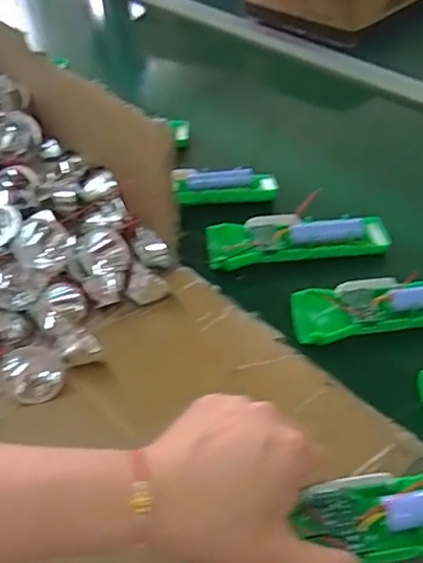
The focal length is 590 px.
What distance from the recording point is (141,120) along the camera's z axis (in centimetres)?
46.8

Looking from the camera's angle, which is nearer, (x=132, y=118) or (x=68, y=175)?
(x=132, y=118)

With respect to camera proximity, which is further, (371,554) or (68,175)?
(68,175)

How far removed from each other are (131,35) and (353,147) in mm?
512

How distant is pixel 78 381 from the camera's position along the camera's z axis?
0.44 metres

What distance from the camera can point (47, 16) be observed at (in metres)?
1.54

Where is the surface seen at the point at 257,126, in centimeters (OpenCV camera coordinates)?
(7.4, -24.6, 95.1)

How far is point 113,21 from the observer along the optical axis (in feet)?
3.59

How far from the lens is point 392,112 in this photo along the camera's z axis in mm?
784

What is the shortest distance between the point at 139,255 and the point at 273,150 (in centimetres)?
50.5

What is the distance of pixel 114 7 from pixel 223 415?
96.4 cm

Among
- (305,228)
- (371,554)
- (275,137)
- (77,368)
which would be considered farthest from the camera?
(275,137)

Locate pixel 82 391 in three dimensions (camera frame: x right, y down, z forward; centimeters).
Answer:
(-9.7, 8.2, 44.0)

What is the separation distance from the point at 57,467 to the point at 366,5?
2.273 ft

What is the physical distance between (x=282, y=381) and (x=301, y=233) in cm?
14.8

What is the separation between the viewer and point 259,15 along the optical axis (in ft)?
2.78

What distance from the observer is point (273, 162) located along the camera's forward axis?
0.94 m

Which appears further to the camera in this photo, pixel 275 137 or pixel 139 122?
pixel 275 137

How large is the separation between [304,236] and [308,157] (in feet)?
1.35

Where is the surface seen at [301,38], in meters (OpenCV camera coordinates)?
(0.125, -0.334, 0.826)

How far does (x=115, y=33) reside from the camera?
1.11 meters

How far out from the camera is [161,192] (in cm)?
48.1

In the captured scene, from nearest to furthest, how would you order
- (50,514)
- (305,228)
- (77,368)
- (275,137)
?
(50,514) → (77,368) → (305,228) → (275,137)
